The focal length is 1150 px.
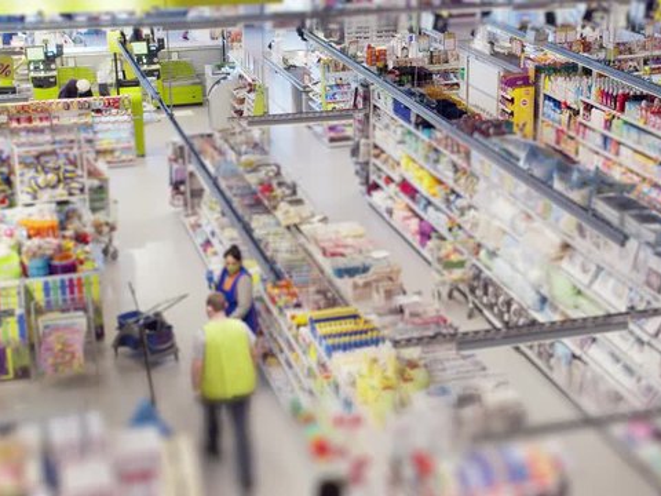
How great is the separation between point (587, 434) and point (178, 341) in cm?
675

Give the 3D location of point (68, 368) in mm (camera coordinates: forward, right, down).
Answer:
(10377, -2357, 1083)

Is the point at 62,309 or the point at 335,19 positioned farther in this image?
the point at 62,309

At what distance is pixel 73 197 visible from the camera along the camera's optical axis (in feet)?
39.5

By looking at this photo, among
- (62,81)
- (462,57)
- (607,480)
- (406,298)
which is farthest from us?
(62,81)

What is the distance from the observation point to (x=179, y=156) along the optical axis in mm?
14561

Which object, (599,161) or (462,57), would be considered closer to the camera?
(599,161)

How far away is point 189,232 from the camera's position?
1430 centimetres

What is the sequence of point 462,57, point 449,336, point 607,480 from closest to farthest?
point 607,480 < point 449,336 < point 462,57

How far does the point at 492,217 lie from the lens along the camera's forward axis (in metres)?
11.5

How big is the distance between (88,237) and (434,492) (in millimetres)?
7578

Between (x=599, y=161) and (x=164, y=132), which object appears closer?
(x=599, y=161)

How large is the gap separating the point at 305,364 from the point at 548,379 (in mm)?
2425

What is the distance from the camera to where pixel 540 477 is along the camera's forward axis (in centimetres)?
473

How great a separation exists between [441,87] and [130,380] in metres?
7.38

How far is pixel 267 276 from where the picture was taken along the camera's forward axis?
10341 millimetres

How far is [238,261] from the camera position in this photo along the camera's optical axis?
1023cm

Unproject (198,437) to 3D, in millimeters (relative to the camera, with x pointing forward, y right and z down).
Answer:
(7959, -909, 1310)

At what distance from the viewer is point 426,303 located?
9.04m

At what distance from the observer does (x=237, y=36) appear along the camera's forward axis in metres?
20.8

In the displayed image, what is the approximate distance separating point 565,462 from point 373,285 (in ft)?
15.6

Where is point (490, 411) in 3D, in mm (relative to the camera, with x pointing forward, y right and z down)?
(4966, 697, 710)

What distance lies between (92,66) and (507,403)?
17936mm
